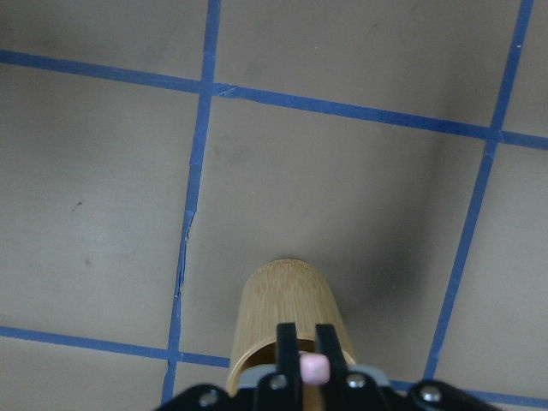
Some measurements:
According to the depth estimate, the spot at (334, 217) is 33.5 centimetres from the camera.
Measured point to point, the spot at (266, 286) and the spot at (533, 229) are 23.3 centimetres apart.
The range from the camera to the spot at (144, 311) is 35.1 centimetres.
